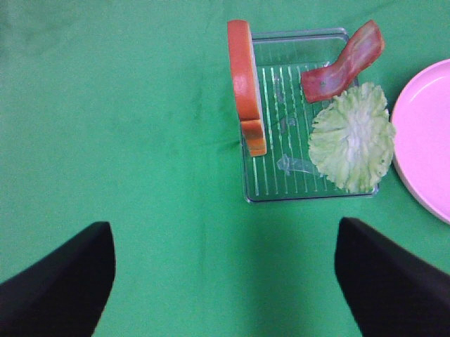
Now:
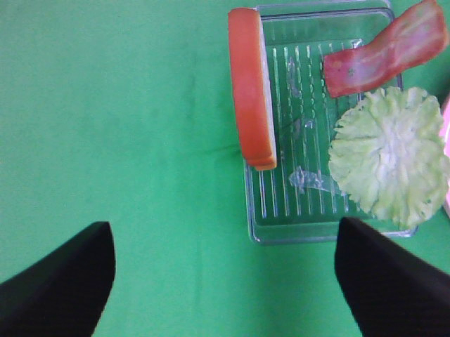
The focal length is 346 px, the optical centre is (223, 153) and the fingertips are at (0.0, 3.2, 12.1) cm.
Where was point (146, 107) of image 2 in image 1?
[163, 111]
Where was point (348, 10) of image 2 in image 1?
[316, 36]
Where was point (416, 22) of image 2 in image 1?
[362, 38]
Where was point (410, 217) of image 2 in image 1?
[372, 180]
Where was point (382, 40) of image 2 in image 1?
[342, 56]
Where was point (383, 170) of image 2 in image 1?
[351, 152]
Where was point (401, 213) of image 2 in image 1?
[366, 180]
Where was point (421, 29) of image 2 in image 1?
[366, 42]
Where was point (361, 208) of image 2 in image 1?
[336, 186]
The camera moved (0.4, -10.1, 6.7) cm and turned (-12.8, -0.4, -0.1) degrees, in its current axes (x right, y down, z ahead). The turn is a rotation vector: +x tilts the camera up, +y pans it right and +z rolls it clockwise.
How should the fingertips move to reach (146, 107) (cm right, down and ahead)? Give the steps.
Match in image 1: (163, 111)
Lens distortion: small
With the camera's turn undone = (163, 111) rotated by (12.8, 0.4, 0.1) degrees = (162, 29)
Parallax in y = 29 - 107 = -78 px
Pixels from centre = 29 - 153 = -124 px
Depth = (focal length × move down - pixels from centre × move ahead) / parallax = (346 × (-10.1) - (-124) × 6.7) / (-78) = (-3494.6 - (-830.8)) / (-78) = -2663.8 / (-78) = 34.2 cm
Right of the camera = (x - centre x) × depth / focal length = (146 - 223) × 34.2 / 346 = -7.6 cm
Down from the camera = (y - centre y) × depth / focal length = (107 - 153) × 34.2 / 346 = -4.5 cm
From the fingertips = (right, down, depth) - fingertips = (-7.6, -4.5, 34.2) - (0.0, 3.2, 12.1) = (-7.6, -7.7, 22.1) cm
Between the fingers? no
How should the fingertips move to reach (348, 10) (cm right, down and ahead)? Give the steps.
Match in image 1: (316, 36)
Lens distortion: small
With the camera's turn undone = (316, 36) rotated by (12.8, 0.4, 0.1) degrees = (329, -59)
Parallax in y = -59 - 10 = -69 px
Pixels from centre = -59 - 153 = -212 px
Depth = (focal length × move down - pixels from centre × move ahead) / parallax = (346 × (-10.1) - (-212) × 6.7) / (-69) = (-3494.6 - (-1420.4)) / (-69) = -2074.2 / (-69) = 30.1 cm
Right of the camera ≈ 10.7 cm
Down from the camera ≈ -12.2 cm
From the fingertips = (right, down, depth) - fingertips = (10.7, -12.2, 30.1) - (0.0, 3.2, 12.1) = (10.7, -15.4, 18.0) cm
Between the fingers? no
